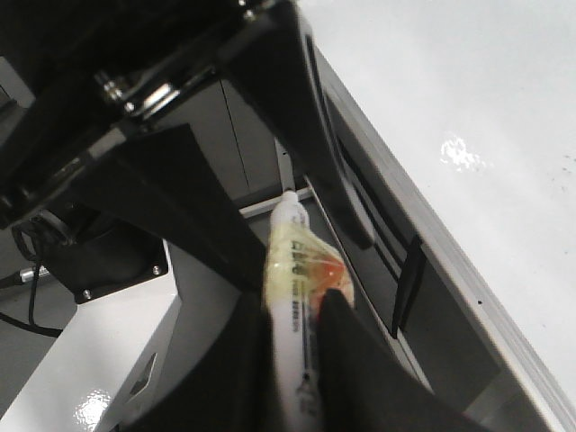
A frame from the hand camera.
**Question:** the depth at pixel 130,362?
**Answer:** 16 inches

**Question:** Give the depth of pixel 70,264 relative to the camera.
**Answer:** 16 inches

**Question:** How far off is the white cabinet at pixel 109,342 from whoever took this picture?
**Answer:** 17 inches

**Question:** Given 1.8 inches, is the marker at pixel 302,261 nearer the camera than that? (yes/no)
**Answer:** no

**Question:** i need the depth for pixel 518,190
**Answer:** 12 inches

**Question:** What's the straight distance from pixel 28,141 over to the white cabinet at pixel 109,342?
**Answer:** 13 inches

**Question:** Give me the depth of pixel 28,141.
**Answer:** 6 inches

